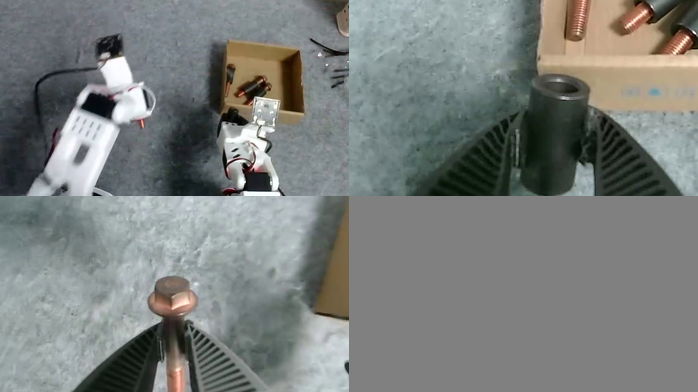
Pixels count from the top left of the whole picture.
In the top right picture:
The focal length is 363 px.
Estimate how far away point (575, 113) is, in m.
0.114
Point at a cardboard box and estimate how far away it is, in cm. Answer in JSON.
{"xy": [668, 86], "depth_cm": 14.3}
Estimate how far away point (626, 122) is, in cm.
17.0
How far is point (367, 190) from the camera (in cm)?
17.0
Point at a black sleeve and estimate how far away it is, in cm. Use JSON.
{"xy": [553, 135], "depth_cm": 11.5}
